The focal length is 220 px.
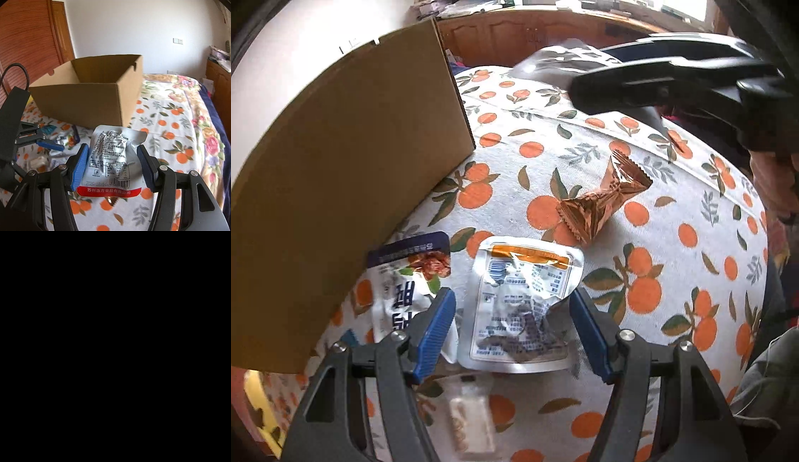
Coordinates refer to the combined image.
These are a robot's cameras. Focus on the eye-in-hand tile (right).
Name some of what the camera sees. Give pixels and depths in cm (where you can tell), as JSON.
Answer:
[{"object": "orange-print cloth", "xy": [674, 277], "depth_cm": 11.6}, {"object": "small clear packet", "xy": [472, 416]}, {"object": "copper foil snack", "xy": [603, 199], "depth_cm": 11.9}, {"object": "box", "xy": [348, 171], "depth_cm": 8.8}, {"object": "orange strip", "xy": [535, 255], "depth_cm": 12.3}]

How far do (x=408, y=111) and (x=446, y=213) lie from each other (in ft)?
0.260

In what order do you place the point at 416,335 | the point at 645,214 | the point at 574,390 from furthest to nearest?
the point at 645,214 → the point at 574,390 → the point at 416,335

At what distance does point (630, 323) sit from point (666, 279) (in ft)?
0.131

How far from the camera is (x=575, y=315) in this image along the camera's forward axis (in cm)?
10.0

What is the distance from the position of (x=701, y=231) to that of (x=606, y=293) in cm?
10.1

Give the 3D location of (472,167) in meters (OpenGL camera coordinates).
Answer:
(-0.033, 0.056, -0.171)

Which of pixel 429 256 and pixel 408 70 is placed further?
pixel 429 256

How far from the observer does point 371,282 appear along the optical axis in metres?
0.136

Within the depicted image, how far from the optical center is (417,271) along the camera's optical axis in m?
0.137

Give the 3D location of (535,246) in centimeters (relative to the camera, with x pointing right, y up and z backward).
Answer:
(1.3, -0.6, -12.6)

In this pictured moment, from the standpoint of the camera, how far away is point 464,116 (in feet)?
0.471

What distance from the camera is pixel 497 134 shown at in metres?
0.185

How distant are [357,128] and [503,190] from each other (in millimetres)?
109

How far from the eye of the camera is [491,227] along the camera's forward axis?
146mm

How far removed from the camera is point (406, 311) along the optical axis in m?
0.122

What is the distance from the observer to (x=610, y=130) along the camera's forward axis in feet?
0.571

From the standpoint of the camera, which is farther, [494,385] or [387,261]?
[387,261]
